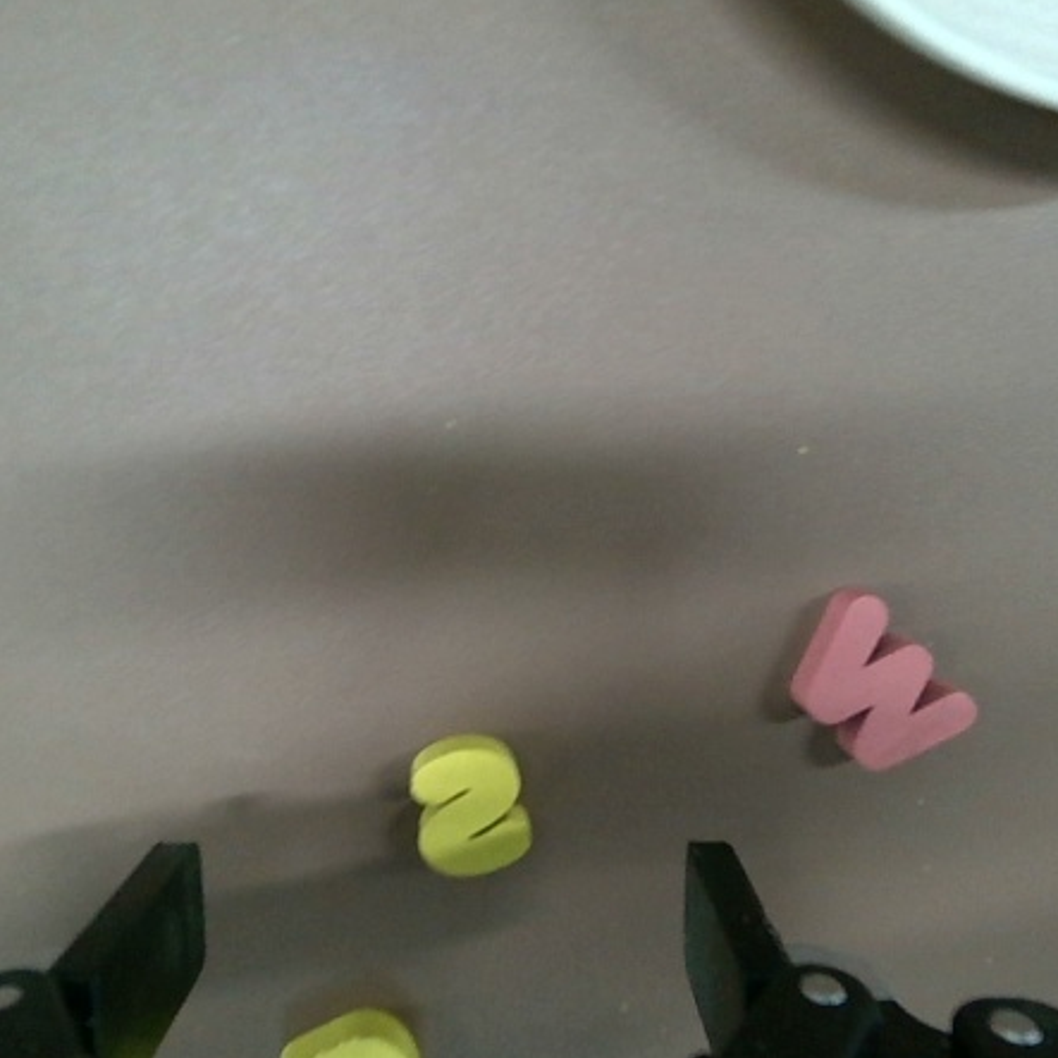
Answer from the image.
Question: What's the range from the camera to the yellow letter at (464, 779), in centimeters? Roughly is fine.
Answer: approx. 17 centimeters

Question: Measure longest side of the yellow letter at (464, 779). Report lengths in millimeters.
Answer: approx. 26 millimeters

